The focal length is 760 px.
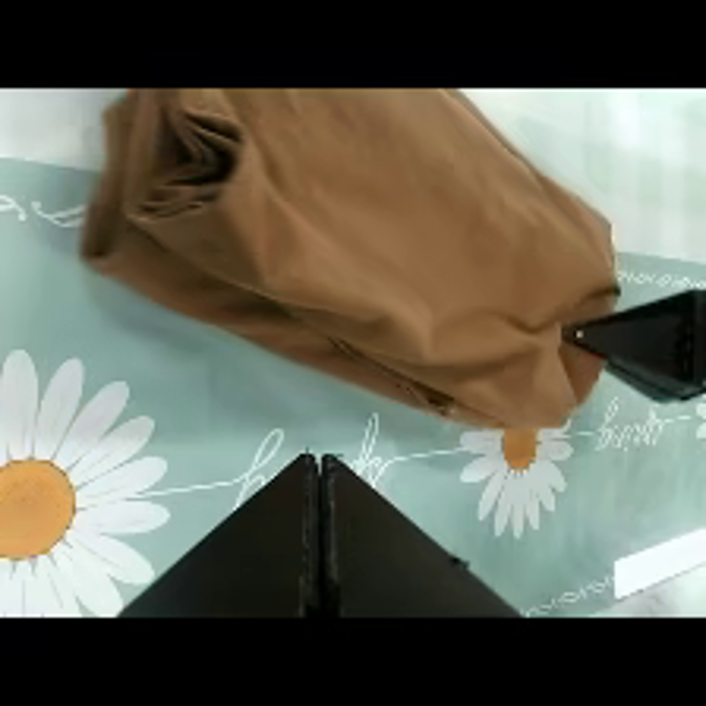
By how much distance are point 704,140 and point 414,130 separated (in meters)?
0.375

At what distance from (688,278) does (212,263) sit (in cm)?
47.2

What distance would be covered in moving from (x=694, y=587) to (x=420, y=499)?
0.362 meters

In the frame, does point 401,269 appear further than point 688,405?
No

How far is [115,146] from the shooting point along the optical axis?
12.25 inches

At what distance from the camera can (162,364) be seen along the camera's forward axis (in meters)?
0.327

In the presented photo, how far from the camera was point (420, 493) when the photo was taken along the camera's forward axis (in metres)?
0.433

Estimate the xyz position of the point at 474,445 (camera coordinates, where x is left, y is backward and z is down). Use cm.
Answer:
(-8.9, -46.3, 5.0)

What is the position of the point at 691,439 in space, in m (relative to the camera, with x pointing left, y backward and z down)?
(-0.310, -0.647, 0.064)

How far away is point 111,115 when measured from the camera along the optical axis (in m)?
0.310

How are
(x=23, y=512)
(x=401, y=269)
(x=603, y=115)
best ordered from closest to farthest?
(x=23, y=512)
(x=401, y=269)
(x=603, y=115)

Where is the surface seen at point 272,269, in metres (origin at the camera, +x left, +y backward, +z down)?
(0.024, -0.328, -0.041)

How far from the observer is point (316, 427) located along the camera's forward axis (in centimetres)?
38.3

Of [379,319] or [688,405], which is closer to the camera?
[379,319]

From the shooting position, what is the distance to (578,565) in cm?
53.8

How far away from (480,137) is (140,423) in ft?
0.877

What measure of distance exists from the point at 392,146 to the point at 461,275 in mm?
83

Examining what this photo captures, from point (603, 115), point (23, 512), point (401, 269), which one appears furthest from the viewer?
point (603, 115)

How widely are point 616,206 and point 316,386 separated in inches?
12.33

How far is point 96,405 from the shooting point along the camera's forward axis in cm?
30.8

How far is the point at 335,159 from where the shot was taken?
0.379m

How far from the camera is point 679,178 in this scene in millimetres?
625

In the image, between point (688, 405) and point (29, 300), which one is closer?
point (29, 300)
